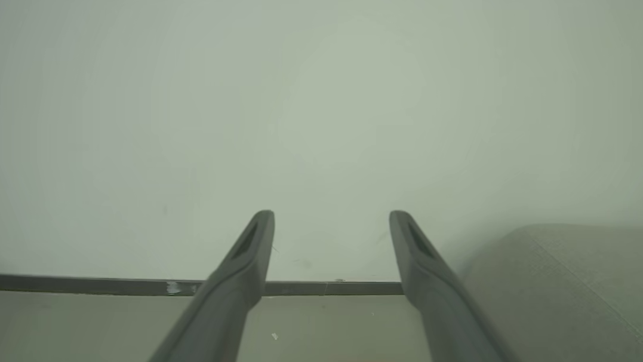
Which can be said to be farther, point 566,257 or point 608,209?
point 608,209

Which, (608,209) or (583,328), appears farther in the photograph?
(608,209)

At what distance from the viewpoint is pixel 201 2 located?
0.420m

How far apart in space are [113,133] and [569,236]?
2.820 ft

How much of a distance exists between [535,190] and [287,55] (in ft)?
2.141

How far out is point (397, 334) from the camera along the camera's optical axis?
68.2 cm

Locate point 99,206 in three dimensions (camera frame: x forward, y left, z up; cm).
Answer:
(56.7, 42.4, -4.8)

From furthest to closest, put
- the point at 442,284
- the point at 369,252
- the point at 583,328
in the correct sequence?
the point at 369,252 → the point at 583,328 → the point at 442,284

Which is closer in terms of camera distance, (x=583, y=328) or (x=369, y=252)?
(x=583, y=328)

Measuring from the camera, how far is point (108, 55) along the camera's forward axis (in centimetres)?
44.1

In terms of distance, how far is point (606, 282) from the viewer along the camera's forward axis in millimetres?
434

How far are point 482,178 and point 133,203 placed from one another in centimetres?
73.1

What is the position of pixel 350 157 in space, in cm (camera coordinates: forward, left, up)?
(57.8, -5.7, 4.7)

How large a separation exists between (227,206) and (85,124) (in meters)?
0.271

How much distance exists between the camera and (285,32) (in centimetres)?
45.3

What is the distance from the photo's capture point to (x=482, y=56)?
19.78 inches

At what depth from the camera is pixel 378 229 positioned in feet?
2.250

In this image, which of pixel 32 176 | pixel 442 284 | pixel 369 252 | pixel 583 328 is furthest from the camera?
pixel 369 252

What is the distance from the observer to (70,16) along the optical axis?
0.408 meters

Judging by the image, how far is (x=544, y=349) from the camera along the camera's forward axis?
463mm

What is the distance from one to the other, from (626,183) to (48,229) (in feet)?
4.429

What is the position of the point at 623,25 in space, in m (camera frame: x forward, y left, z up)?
(0.494, -0.579, 0.298)

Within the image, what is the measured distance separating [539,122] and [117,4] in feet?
2.548
